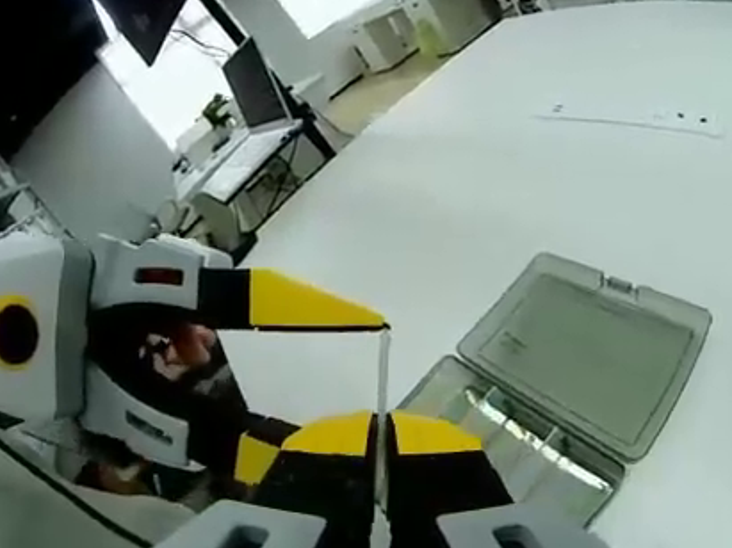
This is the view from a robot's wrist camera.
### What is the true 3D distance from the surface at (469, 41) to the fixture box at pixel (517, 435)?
A straight line from the surface at (469, 41) to the fixture box at pixel (517, 435) would be 419.9 cm long.

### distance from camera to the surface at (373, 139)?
The scene depth at the surface at (373, 139) is 78.7 cm.

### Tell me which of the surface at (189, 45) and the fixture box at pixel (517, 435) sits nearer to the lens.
Depth-wise, of the surface at (189, 45) and the fixture box at pixel (517, 435), the nearer is the fixture box at pixel (517, 435).

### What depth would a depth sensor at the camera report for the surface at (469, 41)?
Seen from the camera, the surface at (469, 41) lies at a depth of 338.2 cm.

